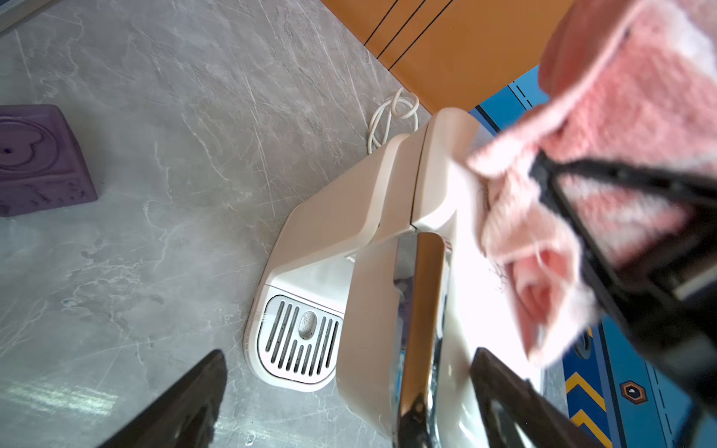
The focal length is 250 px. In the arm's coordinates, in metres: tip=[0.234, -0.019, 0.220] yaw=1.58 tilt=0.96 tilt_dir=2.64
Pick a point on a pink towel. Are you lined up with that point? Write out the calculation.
Pink towel: pixel (628, 75)
Spot straight below the gripper: (234, 331)
Error right in the image ≈ 0.062 m
Error up in the image ≈ 0.091 m
Image right, in the arm's axes = (cos(yaw), sin(yaw)) = (cos(1.58), sin(1.58)) = (-0.009, 1.000)
Image up, in the arm's axes = (-sin(yaw), cos(yaw)) = (-1.000, -0.009)
Move = error right × image right + error up × image up = 0.062 × (-0.009, 1.000) + 0.091 × (-1.000, -0.009) = (-0.092, 0.061) m
New position = tip + move = (0.234, -0.019) + (-0.092, 0.061) = (0.142, 0.042) m
Length of the move = √((-0.092)² + 0.061²) = 0.110 m
Lined up (within 0.02 m)? 0.110 ≥ 0.02, so no
